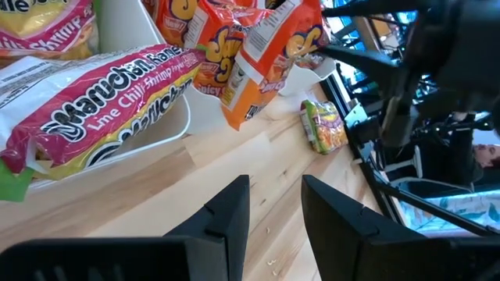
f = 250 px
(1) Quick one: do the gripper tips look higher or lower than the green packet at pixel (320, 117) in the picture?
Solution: In the picture, the gripper tips appear lower than the green packet at pixel (320, 117).
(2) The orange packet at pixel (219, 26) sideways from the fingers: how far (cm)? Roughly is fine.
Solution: Around 4 centimetres left.
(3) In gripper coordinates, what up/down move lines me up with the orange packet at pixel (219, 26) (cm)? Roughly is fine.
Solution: For the arm to point straight at the orange packet at pixel (219, 26), its up/down shift in gripper coordinates is 8 centimetres up.
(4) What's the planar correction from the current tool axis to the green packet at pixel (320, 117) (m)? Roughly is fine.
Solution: To center the green packet at pixel (320, 117) on the tool axis, the gripper moves 0.12 metres right and 0.07 metres down.
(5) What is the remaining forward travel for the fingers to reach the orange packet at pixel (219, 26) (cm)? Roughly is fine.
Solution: The orange packet at pixel (219, 26) is 13 centimetres ahead.
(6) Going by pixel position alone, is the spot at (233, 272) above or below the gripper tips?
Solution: In the image, the spot at (233, 272) is below the gripper tips.
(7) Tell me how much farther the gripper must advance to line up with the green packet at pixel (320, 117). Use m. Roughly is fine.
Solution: 0.38 metres from the fingertips.
